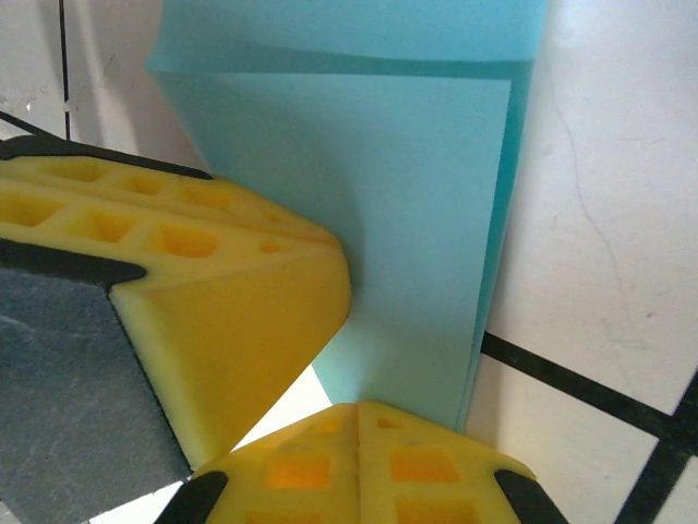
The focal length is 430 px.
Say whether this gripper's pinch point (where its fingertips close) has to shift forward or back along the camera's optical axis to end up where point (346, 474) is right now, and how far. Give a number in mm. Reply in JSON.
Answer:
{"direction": "back", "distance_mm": 30}

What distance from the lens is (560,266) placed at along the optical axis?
0.210ft

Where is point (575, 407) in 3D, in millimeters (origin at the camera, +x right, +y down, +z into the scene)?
(35, 22, 66)

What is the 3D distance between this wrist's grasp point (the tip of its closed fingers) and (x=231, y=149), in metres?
0.070

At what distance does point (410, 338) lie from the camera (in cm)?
8.1

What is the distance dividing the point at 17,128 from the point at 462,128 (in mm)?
216

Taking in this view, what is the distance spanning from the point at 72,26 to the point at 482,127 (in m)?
0.152

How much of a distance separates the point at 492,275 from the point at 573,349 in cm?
1.6

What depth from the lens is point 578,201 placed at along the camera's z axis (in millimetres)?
61

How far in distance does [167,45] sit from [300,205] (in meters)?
0.062

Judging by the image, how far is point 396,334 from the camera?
0.272 feet

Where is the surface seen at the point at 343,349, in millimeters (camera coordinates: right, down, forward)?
(-1, 18, 92)

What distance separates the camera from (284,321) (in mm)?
70

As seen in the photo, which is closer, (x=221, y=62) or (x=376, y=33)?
(x=376, y=33)

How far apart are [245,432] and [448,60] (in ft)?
0.223

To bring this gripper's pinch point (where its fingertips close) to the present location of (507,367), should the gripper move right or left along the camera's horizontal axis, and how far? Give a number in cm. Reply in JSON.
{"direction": "right", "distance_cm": 2.5}

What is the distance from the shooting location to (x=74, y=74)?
0.494 feet

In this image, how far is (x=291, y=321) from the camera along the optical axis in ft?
0.235

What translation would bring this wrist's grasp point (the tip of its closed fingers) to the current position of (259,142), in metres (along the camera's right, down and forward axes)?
(-0.022, -0.062, 0.003)

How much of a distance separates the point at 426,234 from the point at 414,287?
10 mm

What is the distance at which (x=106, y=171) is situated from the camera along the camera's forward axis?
8.4cm

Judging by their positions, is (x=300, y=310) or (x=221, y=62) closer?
(x=300, y=310)

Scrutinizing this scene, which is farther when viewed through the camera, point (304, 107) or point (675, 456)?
point (304, 107)

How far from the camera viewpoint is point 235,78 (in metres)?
0.098

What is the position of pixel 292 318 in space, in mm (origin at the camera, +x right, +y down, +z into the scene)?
(-9, 9, 72)
